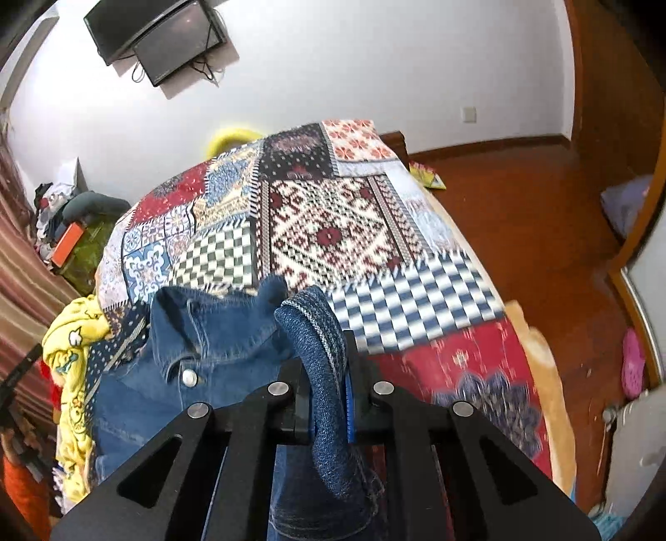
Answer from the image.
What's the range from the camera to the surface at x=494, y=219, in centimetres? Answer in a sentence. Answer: Measured from the camera, the surface at x=494, y=219 is 89.9 centimetres away.
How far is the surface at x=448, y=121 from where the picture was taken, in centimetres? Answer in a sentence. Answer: The camera is separated from the surface at x=448, y=121 by 107.7 centimetres.
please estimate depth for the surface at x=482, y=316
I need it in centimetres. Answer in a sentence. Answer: The surface at x=482, y=316 has a depth from the camera of 21.0 centimetres.
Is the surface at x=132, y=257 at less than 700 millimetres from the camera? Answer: yes
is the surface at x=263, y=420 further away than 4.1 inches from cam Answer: no
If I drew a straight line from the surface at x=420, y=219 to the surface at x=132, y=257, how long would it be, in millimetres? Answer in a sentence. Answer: Measured point to point, the surface at x=420, y=219 and the surface at x=132, y=257 are 586 millimetres apart.
